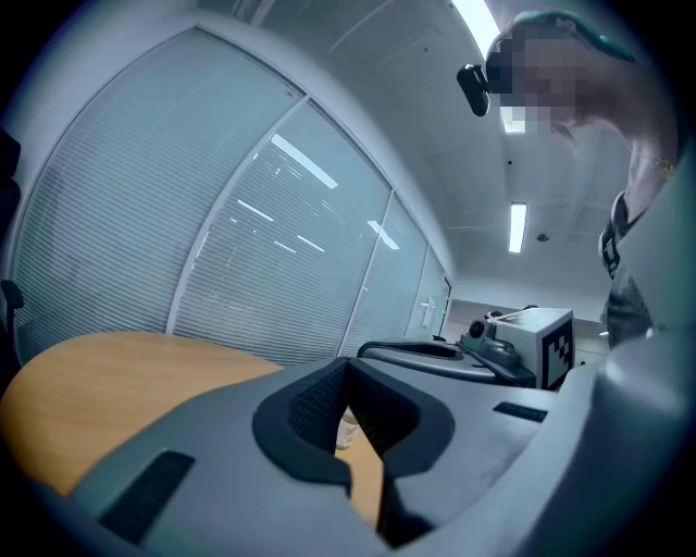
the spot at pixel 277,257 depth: 33.7 inches
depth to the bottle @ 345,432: 13.7 inches
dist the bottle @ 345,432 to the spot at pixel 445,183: 122.9 inches
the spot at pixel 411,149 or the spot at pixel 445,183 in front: the spot at pixel 411,149
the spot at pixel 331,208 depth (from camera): 41.1 inches
